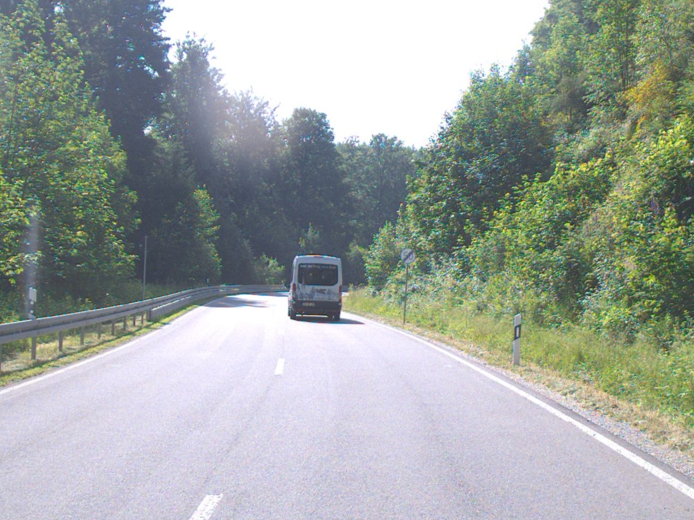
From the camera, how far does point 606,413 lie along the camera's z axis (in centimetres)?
1126

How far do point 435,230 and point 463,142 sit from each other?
4622 millimetres

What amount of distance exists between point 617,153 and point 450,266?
10913 millimetres

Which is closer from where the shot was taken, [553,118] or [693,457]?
[693,457]

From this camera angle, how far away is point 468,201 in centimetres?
4810

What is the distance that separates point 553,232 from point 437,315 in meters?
7.07

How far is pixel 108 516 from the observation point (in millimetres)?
6353

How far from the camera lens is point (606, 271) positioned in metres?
22.1

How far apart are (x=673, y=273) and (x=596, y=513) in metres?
13.3

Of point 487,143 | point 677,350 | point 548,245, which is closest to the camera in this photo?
point 677,350

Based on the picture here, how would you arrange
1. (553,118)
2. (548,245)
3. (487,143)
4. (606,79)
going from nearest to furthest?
(548,245) < (606,79) < (487,143) < (553,118)

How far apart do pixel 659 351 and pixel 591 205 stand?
1280 cm

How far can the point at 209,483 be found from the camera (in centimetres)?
718

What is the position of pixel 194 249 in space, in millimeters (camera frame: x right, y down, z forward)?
(-12462, -776, 77961)

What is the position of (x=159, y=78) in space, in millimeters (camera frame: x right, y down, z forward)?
(-15705, -14538, 80495)

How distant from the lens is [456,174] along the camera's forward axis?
4884 cm

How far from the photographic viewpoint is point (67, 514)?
20.8ft

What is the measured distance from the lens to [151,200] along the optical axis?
253ft

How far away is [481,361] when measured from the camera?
60.9 ft

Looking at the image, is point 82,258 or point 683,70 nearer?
point 683,70

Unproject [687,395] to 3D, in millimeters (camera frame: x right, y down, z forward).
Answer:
(4812, 1830, 12997)

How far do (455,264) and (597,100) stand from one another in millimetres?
10076

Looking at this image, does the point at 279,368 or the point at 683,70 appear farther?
the point at 683,70
